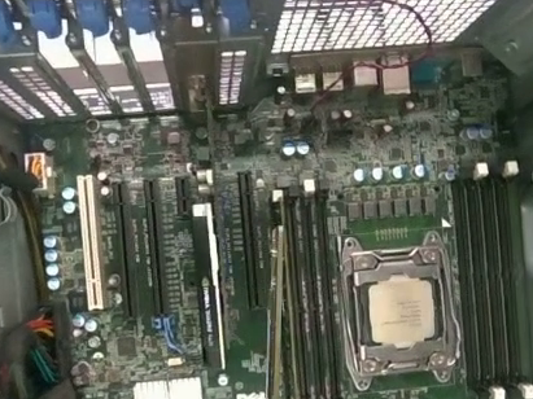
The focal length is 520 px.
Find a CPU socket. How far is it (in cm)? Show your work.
Position in the image: (400, 323)
Edge pixels: (393, 250), (404, 372)
Apparent size = sqrt((404 - 393)^2 + (372 - 250)^2) = 122 px
Real size ≈ 8.2 cm
Distance = focal length * real size / apparent size = 520 * 8.2 / 122 = 35.0 cm
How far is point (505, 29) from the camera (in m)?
0.278
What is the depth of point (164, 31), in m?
0.230
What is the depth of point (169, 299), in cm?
33.8
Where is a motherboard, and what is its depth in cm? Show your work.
Position in the image: (385, 192)
Edge pixels: (73, 332), (520, 283)
Apparent size = sqrt((520 - 73)^2 + (332 - 283)^2) = 450 px
Real size ≈ 29.9 cm
Distance = focal length * real size / apparent size = 520 * 29.9 / 450 = 34.6 cm
